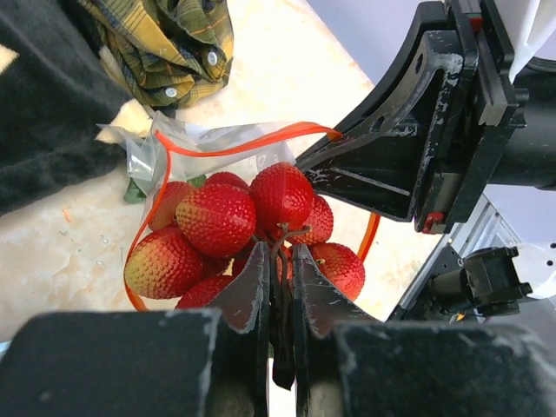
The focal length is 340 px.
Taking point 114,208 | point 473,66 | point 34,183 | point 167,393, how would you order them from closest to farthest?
1. point 167,393
2. point 473,66
3. point 34,183
4. point 114,208

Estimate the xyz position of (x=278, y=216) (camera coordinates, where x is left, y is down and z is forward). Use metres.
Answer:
(0.002, 0.004, 0.163)

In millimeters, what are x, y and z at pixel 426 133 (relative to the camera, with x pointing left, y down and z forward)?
(-63, -33, 147)

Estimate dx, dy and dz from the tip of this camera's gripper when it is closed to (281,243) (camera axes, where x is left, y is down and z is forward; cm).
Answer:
(0.2, -0.4, -0.3)

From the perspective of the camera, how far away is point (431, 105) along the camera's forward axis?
0.455 ft

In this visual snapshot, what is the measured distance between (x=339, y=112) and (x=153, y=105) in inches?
14.14

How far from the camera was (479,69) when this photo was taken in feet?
0.397

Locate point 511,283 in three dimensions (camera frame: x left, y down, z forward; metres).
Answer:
(-0.287, 0.093, 0.420)

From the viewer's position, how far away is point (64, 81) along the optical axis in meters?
0.270

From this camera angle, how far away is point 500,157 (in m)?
0.145

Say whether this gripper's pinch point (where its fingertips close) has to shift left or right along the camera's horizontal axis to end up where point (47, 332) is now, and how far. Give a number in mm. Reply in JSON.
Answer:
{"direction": "left", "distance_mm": 24}

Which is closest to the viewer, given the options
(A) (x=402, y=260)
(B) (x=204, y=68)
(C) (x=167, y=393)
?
(C) (x=167, y=393)

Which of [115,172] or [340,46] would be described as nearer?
[115,172]

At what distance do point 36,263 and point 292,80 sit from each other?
0.465m

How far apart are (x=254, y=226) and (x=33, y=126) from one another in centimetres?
22.8

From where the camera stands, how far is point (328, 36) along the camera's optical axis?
70.0 centimetres

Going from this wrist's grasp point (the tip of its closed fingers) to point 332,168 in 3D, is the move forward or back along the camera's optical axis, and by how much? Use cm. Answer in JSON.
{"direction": "forward", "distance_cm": 4.4}

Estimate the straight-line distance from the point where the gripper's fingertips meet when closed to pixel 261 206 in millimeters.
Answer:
29

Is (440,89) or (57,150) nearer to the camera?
(440,89)

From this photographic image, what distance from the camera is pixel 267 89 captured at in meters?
0.556

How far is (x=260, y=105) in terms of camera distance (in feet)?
1.758

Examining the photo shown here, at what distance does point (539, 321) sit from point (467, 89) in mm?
714

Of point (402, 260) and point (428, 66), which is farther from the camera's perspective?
point (402, 260)

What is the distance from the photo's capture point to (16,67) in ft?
0.802

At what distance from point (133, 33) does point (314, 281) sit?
0.289 m

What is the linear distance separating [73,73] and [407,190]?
279 millimetres

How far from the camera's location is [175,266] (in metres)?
0.157
